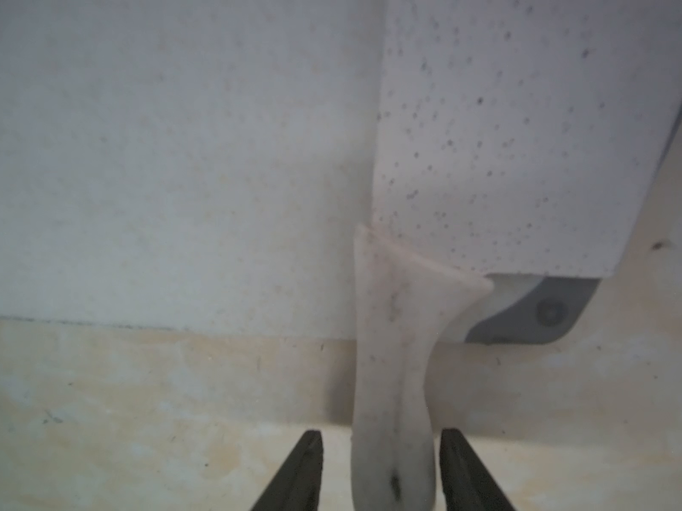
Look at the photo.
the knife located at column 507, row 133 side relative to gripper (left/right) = right
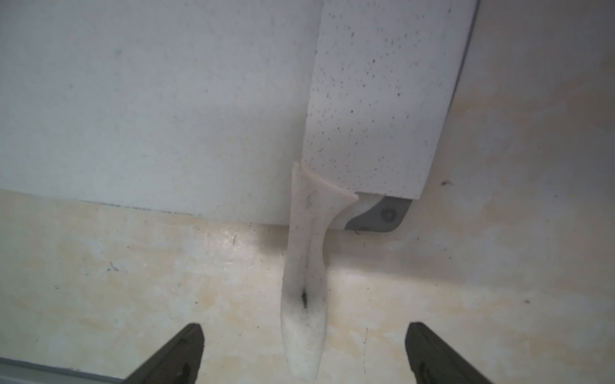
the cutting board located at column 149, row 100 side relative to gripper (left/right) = left
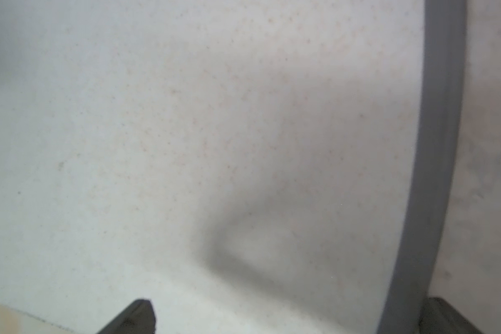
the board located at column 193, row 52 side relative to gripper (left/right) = left
